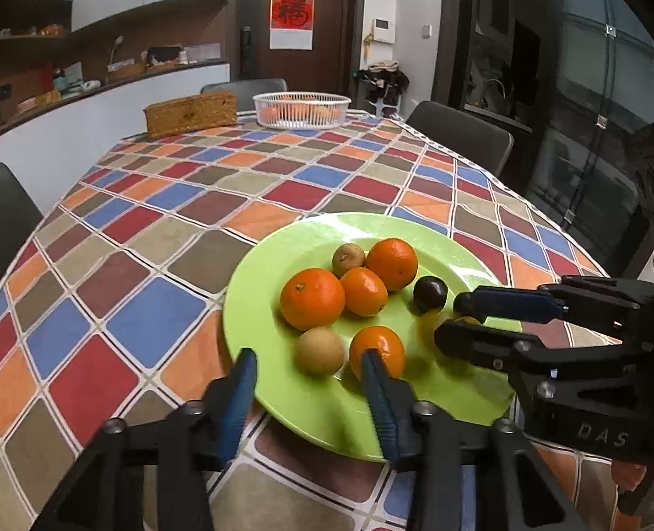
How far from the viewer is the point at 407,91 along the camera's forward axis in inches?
68.91

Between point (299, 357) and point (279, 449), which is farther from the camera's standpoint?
point (299, 357)

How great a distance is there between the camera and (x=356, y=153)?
0.497 metres

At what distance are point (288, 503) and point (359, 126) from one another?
2.622ft

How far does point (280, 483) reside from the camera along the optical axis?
10.9 cm

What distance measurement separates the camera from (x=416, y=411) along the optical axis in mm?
72

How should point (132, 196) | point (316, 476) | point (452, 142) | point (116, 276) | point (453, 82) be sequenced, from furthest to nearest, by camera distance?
point (453, 82) > point (452, 142) > point (132, 196) > point (116, 276) > point (316, 476)

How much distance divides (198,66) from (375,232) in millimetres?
1731

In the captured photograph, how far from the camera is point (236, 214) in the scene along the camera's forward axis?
0.975ft

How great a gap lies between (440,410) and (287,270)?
0.160 meters

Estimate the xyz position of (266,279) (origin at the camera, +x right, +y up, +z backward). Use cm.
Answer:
(-4.4, -1.0, -19.9)

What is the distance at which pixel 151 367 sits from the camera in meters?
0.149

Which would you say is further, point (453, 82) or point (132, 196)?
point (453, 82)

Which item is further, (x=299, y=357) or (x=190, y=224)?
(x=190, y=224)

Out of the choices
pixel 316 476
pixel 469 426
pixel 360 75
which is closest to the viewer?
pixel 469 426

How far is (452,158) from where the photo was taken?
0.577 meters

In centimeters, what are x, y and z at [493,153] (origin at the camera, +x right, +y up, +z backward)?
(38.0, 25.9, -52.5)

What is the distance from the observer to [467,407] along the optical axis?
13.2 cm

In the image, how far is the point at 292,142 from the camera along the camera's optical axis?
0.531 meters

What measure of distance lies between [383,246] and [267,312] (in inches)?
3.62

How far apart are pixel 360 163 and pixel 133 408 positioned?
17.88 inches

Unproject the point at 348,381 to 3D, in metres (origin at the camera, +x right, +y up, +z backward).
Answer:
(0.013, -0.066, -0.153)

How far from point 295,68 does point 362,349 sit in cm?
232.4
